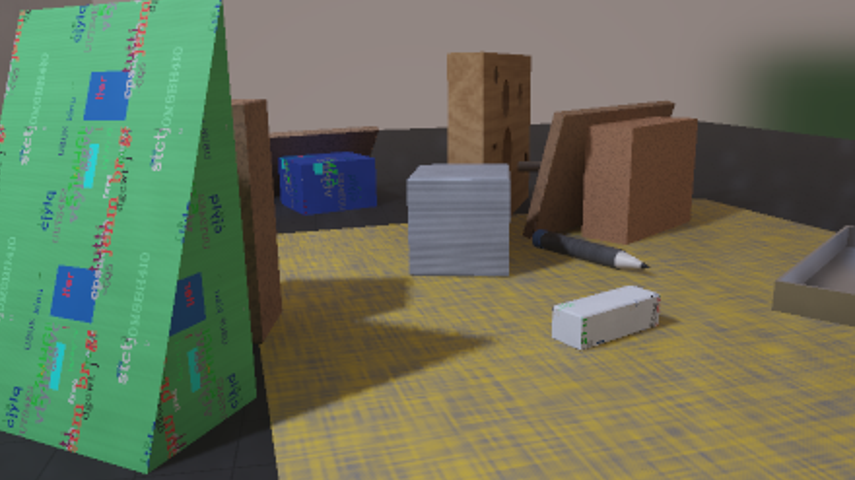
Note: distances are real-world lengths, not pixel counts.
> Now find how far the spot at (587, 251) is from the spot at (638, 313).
0.119 metres.
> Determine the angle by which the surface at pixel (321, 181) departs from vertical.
0 deg.
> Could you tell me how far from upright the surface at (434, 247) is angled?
0 deg.
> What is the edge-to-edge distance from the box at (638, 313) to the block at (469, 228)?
0.086 metres.
